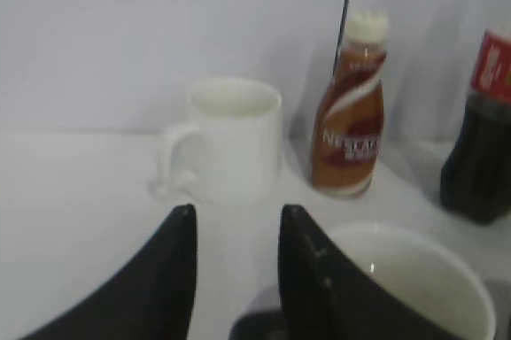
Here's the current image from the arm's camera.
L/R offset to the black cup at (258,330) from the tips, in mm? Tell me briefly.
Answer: Around 10mm to the right.
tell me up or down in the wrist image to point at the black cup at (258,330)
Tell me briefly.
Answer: Camera frame says down.
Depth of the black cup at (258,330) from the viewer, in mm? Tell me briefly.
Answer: Estimated at 191mm.
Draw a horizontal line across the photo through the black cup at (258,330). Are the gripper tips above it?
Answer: Yes.
